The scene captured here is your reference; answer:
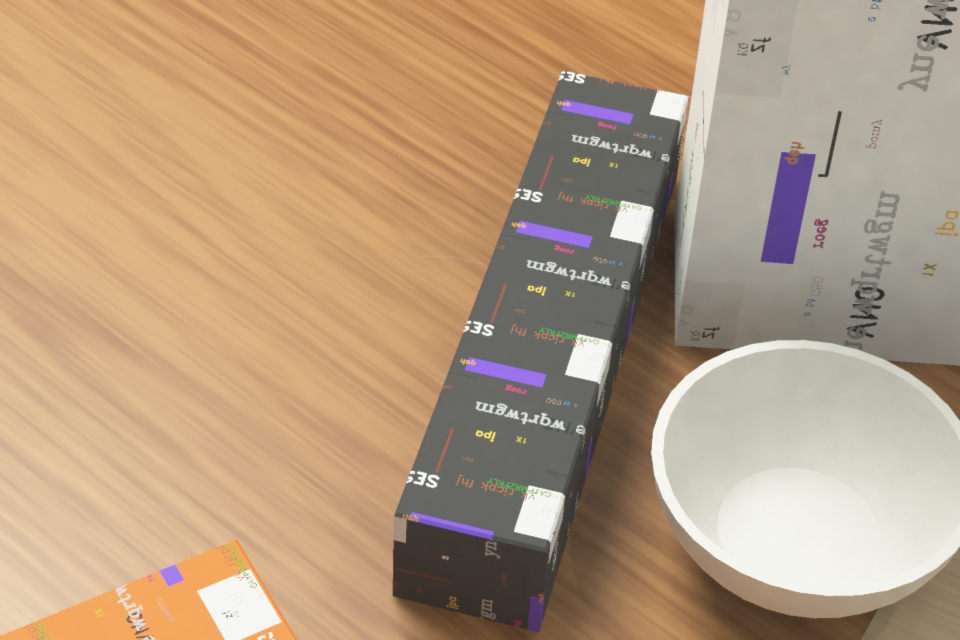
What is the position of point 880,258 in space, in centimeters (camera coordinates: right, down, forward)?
(11.3, -1.7, 60.5)

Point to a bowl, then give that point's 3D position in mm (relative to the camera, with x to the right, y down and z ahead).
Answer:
[810,477], at (92, 44, 599)

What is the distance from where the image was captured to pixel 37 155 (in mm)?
683

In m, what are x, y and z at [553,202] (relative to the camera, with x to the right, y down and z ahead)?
(0.021, -0.034, 0.625)

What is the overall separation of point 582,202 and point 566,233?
1.4 cm

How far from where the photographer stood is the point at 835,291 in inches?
24.26

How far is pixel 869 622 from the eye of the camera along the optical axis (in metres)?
0.572

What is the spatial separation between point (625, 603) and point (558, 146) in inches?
5.75

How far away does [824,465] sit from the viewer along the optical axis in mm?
601

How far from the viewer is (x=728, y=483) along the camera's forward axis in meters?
0.595

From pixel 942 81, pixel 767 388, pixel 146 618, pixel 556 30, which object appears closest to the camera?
pixel 146 618

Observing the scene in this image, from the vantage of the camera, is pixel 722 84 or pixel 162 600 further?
pixel 722 84

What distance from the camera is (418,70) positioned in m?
0.719

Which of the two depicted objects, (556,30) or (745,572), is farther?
(556,30)

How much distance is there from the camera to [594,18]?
742 mm

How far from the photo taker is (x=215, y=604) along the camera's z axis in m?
0.520

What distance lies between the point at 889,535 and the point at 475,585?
0.382 ft

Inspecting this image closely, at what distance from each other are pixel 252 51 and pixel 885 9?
25.5cm
